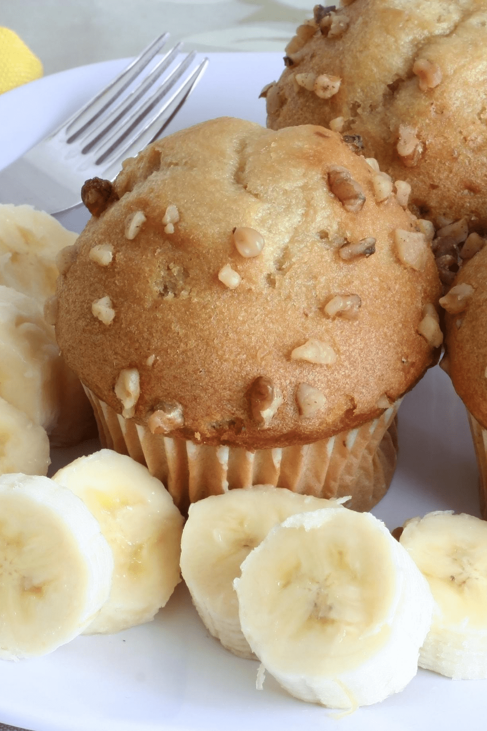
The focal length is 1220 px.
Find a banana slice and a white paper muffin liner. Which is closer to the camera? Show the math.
Banana slice: at (335, 608), depth: about 18.1 cm
White paper muffin liner: at (276, 467), depth: about 21.4 cm
Compare the depths: 18.1 < 21.4
Answer: banana slice
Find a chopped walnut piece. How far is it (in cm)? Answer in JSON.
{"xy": [128, 390], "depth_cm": 20.2}
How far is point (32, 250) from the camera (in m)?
0.248
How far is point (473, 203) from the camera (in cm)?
22.4
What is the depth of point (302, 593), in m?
0.183
